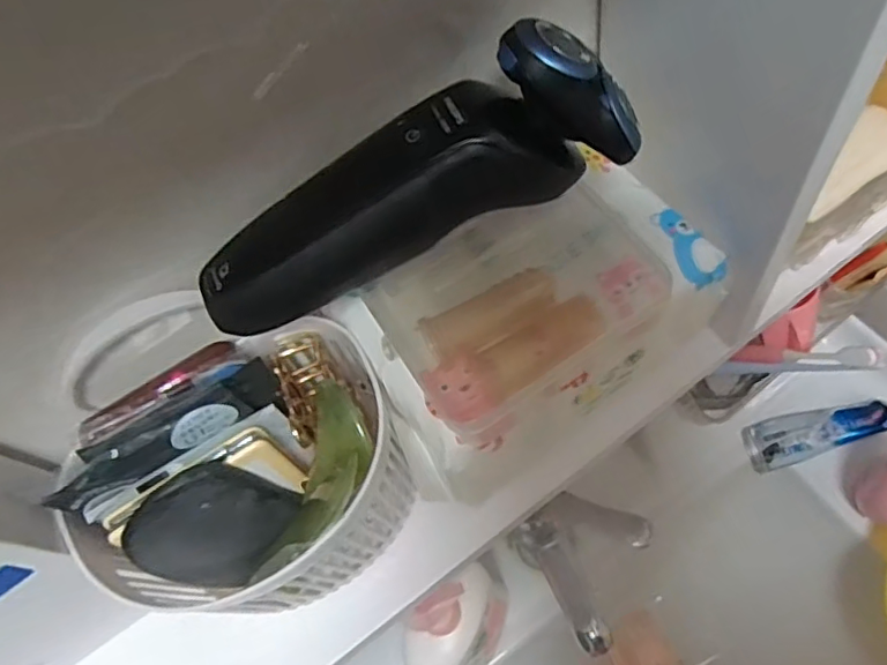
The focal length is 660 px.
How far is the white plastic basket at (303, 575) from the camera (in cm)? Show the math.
Endpoints: (55, 512), (411, 512)
Real size ≈ 14.3 cm
Size in pixels = 411 − 55 = 356 px
Distance from the camera = focal length × real size ÷ size in pixels = 660 × 14.3 ÷ 356 = 26.5 cm
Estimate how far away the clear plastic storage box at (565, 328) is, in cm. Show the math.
Endpoints: (426, 448), (705, 239)
Real size ≈ 15.7 cm
Size in pixels = √((705 − 426)² + (448 − 239)²) = 349 px
Distance from the camera = focal length × real size ÷ size in pixels = 660 × 15.7 ÷ 349 = 29.7 cm
